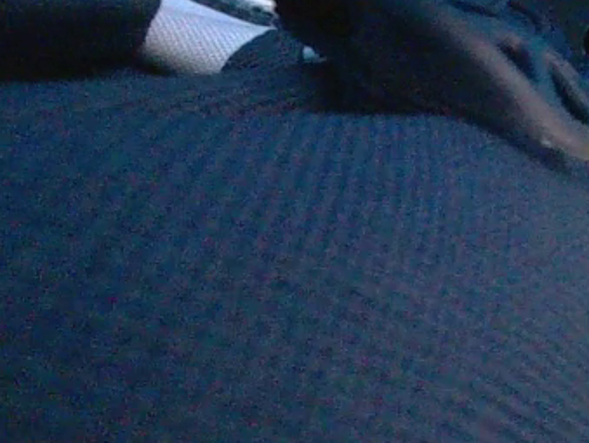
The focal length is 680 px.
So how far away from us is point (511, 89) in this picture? 6.8 cm.
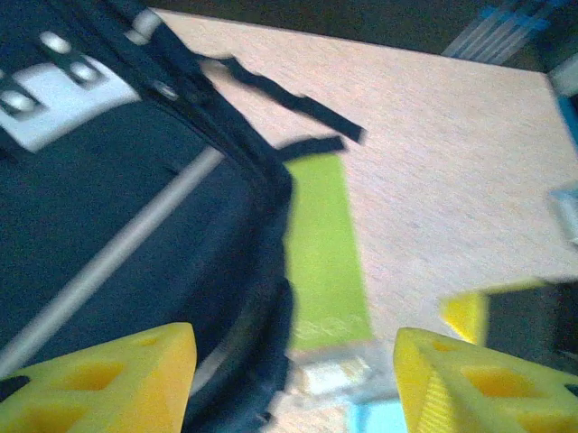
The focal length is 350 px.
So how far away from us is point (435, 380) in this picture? 6.8 cm.
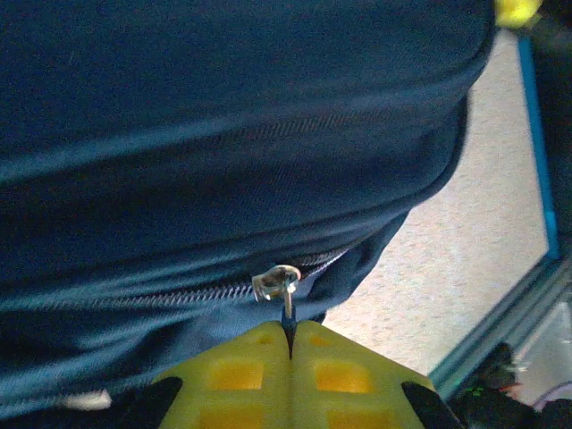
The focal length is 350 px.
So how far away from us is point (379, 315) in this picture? 34.9 cm.
